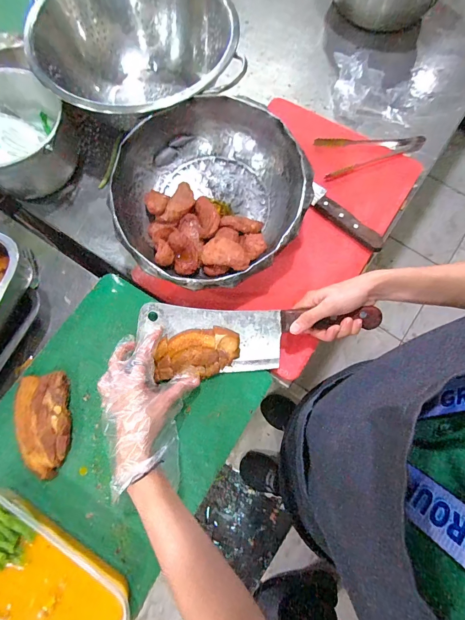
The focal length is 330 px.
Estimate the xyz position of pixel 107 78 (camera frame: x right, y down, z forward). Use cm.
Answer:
(-24.4, -45.1, 63.6)

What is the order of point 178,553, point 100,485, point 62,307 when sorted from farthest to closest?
1. point 62,307
2. point 100,485
3. point 178,553

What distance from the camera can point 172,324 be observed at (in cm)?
44.7

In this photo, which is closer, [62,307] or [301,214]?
[301,214]

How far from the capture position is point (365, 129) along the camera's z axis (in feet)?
2.122

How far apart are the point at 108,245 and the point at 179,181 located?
0.532 feet

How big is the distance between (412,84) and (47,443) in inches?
35.74

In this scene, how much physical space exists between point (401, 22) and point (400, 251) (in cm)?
100.5

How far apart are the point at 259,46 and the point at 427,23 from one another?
36.2cm

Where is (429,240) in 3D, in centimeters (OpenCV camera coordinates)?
(93.7, -33.3, 155.2)

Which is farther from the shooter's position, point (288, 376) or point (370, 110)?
point (370, 110)

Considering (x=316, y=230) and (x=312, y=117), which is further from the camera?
(x=312, y=117)

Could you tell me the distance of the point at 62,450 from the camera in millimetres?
420

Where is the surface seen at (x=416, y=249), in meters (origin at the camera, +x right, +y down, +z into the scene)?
(0.871, -0.288, 1.544)

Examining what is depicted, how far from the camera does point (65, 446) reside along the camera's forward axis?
0.422 m

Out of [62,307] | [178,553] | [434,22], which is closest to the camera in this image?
[178,553]

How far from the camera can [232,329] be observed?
1.473ft

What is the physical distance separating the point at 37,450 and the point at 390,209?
25.12 inches

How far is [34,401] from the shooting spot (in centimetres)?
43.3

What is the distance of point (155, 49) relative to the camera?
63.2cm

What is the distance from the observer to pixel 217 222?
50.5 cm

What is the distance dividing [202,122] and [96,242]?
26.4cm

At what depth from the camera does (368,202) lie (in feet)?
1.812
